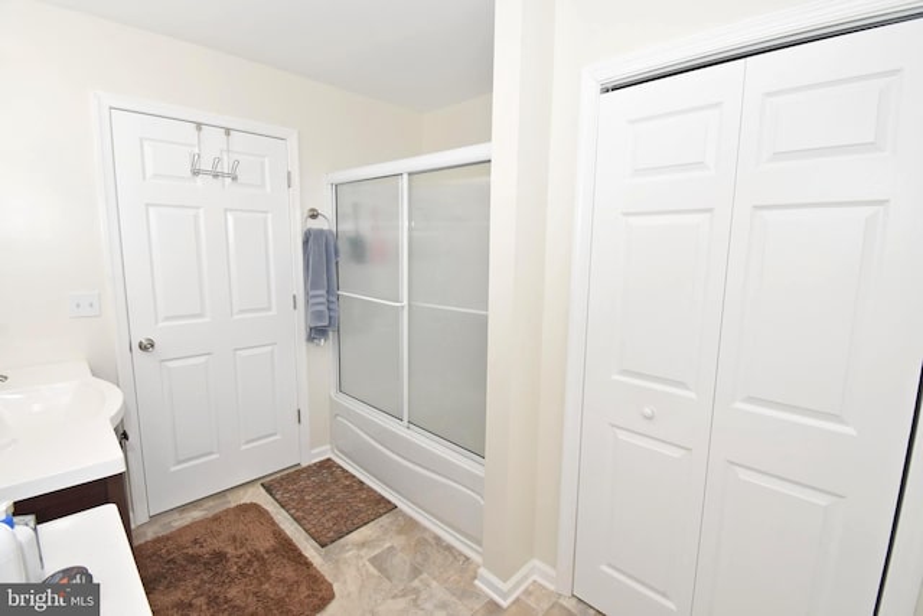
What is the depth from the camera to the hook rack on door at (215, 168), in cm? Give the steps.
Opposite edges: (190, 164), (238, 170)
Physical size across the line of sight ≈ 26.4 cm
Apparent size = sqrt((238 - 190)^2 + (170 - 164)^2) = 48 px
Focal length ≈ 420 px
Depth = focal length * physical size / apparent size = 420 * 26.4 / 48 = 231.0 cm
